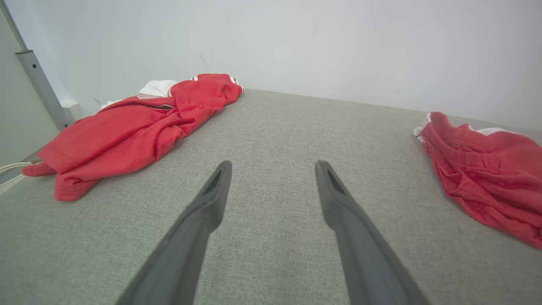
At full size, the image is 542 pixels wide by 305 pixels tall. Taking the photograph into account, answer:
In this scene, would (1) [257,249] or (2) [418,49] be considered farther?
(2) [418,49]

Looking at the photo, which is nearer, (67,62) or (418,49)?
(418,49)

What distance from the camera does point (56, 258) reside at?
161 millimetres

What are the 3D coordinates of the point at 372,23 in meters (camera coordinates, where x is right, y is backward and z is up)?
(0.255, -0.500, 0.346)

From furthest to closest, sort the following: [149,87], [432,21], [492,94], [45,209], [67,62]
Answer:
1. [67,62]
2. [492,94]
3. [432,21]
4. [149,87]
5. [45,209]

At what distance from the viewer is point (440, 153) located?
25.3 cm

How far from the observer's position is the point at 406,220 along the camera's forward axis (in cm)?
19.8

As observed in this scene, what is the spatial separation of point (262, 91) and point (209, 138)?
0.221 m

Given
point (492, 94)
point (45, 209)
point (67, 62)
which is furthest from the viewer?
point (67, 62)

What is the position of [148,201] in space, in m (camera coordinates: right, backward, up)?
(-0.125, -0.203, -0.040)

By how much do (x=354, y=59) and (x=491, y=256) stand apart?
524mm

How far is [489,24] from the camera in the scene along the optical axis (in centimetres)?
45.8

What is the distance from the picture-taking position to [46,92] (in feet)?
2.128

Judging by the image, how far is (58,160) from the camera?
0.205 metres

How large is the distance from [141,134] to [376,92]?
601mm

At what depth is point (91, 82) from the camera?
0.698 metres

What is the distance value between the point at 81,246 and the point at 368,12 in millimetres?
680

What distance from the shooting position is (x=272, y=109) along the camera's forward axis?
1.196 ft

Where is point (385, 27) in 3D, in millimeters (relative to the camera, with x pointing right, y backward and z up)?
(287, -499, 338)

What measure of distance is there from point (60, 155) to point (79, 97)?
30.17 inches

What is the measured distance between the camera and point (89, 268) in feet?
0.517

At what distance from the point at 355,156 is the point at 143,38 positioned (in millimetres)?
700
